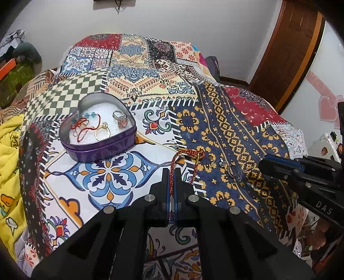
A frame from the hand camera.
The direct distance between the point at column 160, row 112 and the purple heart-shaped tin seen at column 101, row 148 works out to 11.1 centimetres.
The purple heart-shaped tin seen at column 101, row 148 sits 13.1 centimetres from the camera.
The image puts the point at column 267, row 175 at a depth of 11.7 centimetres.
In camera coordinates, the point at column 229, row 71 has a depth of 167.0 centimetres.
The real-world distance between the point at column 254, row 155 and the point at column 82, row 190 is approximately 24.5 centimetres.
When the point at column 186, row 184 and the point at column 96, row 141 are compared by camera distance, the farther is the point at column 96, row 141.
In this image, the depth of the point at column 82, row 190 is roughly 10.9 centimetres.
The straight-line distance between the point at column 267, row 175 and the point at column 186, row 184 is 9.9 centimetres.
